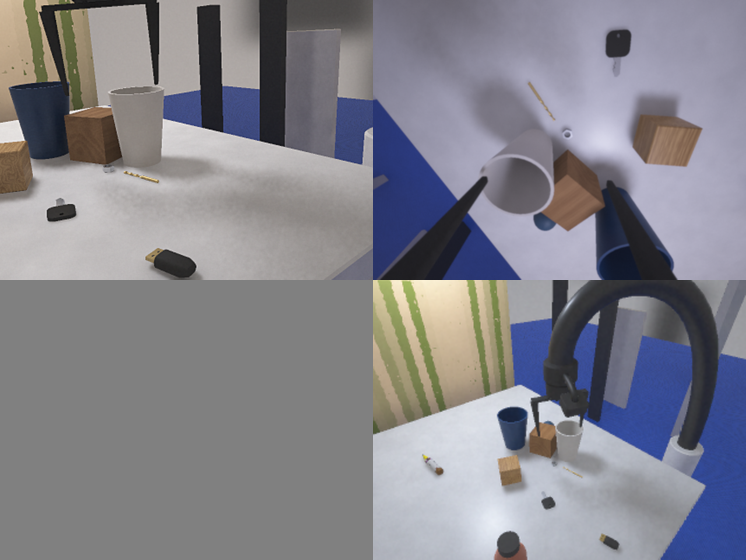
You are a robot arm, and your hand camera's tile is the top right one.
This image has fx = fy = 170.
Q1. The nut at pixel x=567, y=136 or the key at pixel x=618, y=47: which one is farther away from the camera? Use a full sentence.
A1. Of the pair the nut at pixel x=567, y=136 and the key at pixel x=618, y=47, the one farther out is the nut.

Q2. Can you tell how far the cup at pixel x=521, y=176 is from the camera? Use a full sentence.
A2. The distance from the camera to the cup at pixel x=521, y=176 is 21.4 centimetres.

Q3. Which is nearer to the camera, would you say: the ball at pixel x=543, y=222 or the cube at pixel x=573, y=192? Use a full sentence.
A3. Depth-wise, of the ball at pixel x=543, y=222 and the cube at pixel x=573, y=192, the nearer is the cube.

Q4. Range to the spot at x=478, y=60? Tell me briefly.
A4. The spot at x=478, y=60 is at a depth of 20.4 centimetres.

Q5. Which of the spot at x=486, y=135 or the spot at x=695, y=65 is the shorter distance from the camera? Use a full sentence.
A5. Between the spot at x=486, y=135 and the spot at x=695, y=65, the one that comes first in depth is the spot at x=695, y=65.

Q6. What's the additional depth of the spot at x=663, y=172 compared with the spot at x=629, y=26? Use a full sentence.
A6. The front-to-back separation from the spot at x=629, y=26 back to the spot at x=663, y=172 is 6.8 centimetres.

